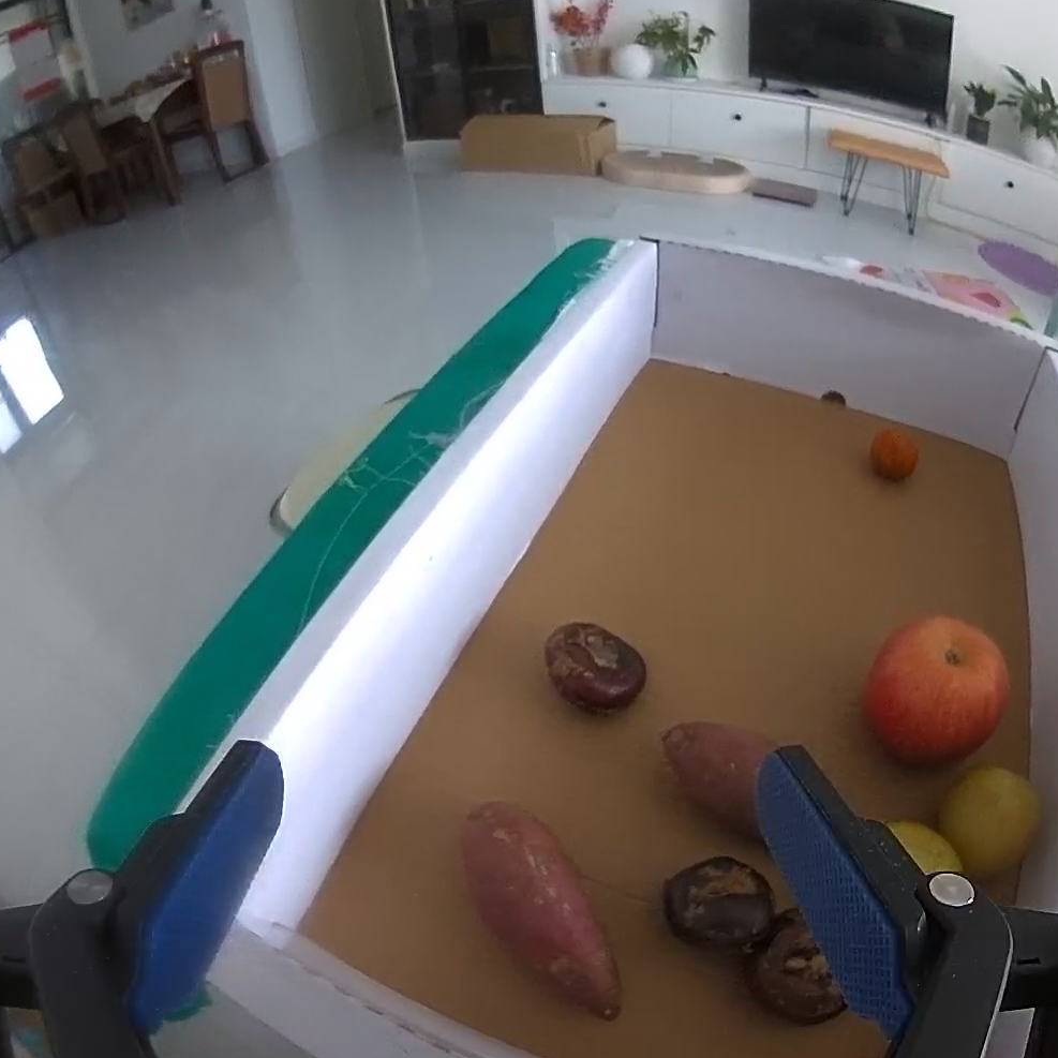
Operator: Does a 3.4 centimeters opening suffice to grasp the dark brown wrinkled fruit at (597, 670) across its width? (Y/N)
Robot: N
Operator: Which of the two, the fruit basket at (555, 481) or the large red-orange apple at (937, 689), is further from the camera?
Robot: The fruit basket
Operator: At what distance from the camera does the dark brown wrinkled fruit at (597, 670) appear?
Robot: ~27.6 centimeters
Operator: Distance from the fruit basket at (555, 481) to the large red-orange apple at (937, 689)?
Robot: ~22.5 centimeters
